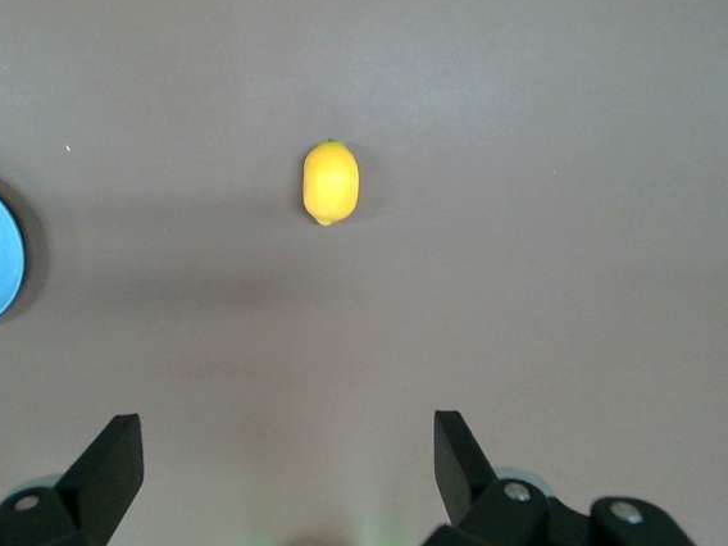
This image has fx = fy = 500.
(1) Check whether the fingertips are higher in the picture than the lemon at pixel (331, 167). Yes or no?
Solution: No.
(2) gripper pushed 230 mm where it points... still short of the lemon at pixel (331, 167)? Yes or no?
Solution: yes
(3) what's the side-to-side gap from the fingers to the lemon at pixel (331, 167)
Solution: About 1.0 in to the right, I think.
